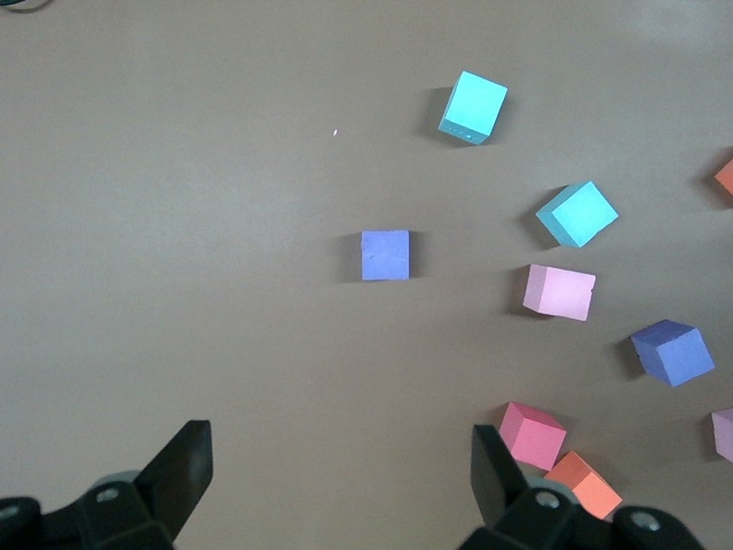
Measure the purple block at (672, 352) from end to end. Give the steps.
Actual size ≈ 8.5 cm
Endpoints: (658, 322), (686, 381)
Apparent size = √((686 − 658)² + (381 − 322)²) = 65 px
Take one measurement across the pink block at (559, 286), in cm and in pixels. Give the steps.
Actual size ≈ 6.0 cm
Endpoints: (554, 316), (563, 269)
Apparent size = √((563 − 554)² + (316 − 269)²) = 48 px
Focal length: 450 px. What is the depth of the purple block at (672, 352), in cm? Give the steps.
Depth = focal length × actual size ÷ apparent size = 450 × 8.5 ÷ 65 = 58.8 cm
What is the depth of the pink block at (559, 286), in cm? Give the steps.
Depth = focal length × actual size ÷ apparent size = 450 × 6.0 ÷ 48 = 56.2 cm
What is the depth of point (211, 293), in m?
0.627
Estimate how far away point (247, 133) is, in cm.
60.4
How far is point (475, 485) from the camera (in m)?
0.143
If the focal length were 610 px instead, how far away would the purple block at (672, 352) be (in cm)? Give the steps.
Depth = focal length × actual size ÷ apparent size = 610 × 8.5 ÷ 65 = 79.8 cm
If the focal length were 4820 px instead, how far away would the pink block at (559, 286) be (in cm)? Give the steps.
Depth = focal length × actual size ÷ apparent size = 4820 × 6.0 ÷ 48 = 602.5 cm
